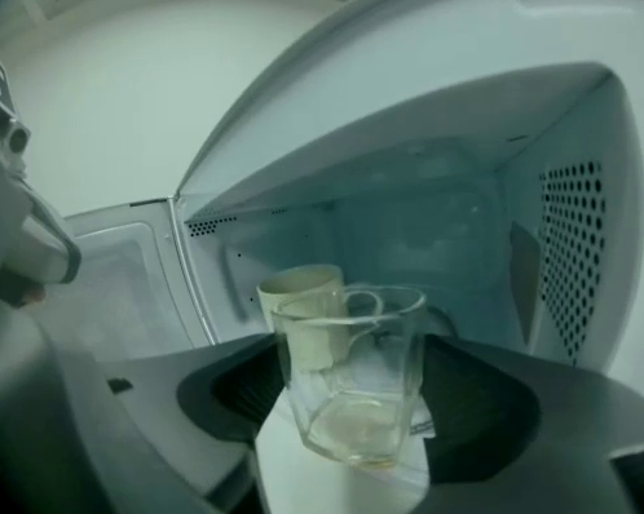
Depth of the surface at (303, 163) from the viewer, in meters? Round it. Depth: 0.07 m.
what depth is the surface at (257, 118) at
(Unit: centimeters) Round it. 6 cm, roughly.
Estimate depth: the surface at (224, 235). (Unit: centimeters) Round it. The camera is 23 cm from the surface at (224, 235).
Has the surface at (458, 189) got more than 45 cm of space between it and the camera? no
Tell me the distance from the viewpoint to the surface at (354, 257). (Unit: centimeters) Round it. Depth: 38 cm.
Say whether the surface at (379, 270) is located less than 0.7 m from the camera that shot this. yes
